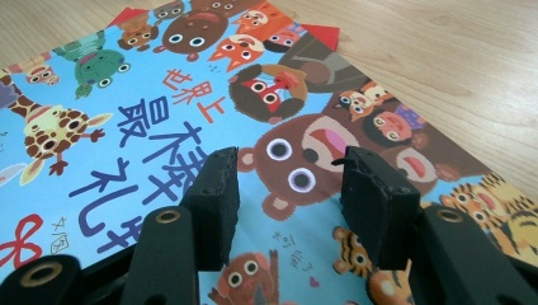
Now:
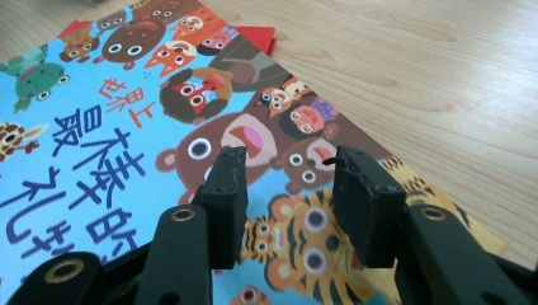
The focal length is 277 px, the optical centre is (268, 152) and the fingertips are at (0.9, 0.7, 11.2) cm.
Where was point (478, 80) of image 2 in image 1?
out of view
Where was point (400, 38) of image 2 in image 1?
[470, 47]
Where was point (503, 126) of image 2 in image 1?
out of view
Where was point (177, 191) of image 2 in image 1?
[259, 193]
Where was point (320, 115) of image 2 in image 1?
[406, 122]
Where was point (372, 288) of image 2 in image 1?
out of view
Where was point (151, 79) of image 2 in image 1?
[218, 73]
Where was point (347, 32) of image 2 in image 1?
[412, 37]
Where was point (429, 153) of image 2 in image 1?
[515, 169]
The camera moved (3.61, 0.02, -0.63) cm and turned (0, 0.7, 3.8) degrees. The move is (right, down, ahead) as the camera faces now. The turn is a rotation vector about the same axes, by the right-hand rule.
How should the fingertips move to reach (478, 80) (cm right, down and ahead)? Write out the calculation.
In image 1: out of view, so can't triangulate
Depth by eye ≈ 16.2 cm
Right of the camera ≈ 12.5 cm
Down from the camera ≈ -4.2 cm
Offset = (right, down, depth) − fingertips = (12.5, -4.2, 16.2) − (0.9, 0.7, 11.2) = (11.6, -4.9, 5.0) cm
Between the fingers? no
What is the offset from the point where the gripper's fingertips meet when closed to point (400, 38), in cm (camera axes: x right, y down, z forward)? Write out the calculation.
In image 1: (470, 47)
Lens distortion: small
Corrected for the turn = (470, 47) rotated by (0, -0.7, -3.8) degrees = (458, 35)
Parallax in x = 458 − 400 = 58 px
Pixels from centre = 458 − 268 = 190 px
Depth = (focal length × move right − pixels from centre × move ahead) / parallax = (277 × 3.61 − 190 × (-0.63)) / 58 = (999.97 − (-119.7)) / 58 = 1119.67 / 58 = 19.3 cm
Right of the camera = (x − centre x) × depth / focal length = (400 − 268) × 19.3 / 277 = 9.2 cm
Down from the camera = (y − centre y) × depth / focal length = (38 − 152) × 19.3 / 277 = -7.9 cm
Offset = (right, down, depth) − fingertips = (9.2, -7.9, 19.3) − (0.9, 0.7, 11.2) = (8.3, -8.6, 8.1) cm
Between the fingers? no
